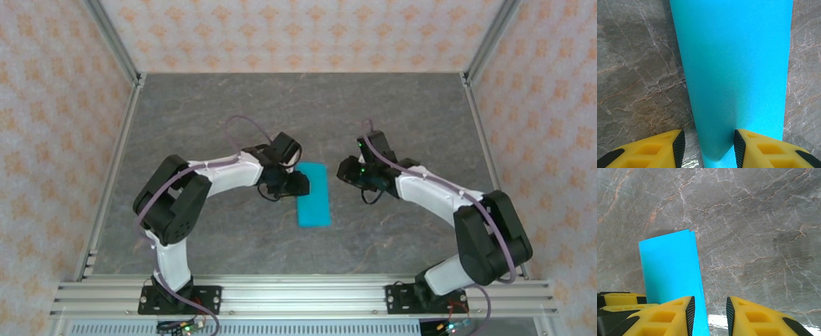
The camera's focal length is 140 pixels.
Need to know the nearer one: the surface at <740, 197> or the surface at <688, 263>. The surface at <740, 197>, I think.
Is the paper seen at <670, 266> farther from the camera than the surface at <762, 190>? Yes
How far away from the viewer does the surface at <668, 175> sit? Maybe 18.9cm.
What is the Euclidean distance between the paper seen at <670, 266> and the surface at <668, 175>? Around 12.6cm, point to point.
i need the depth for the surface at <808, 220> Approximately 11.5cm.
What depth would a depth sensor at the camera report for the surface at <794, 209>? Approximately 11.9cm.
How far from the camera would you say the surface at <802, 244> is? 11.7cm.
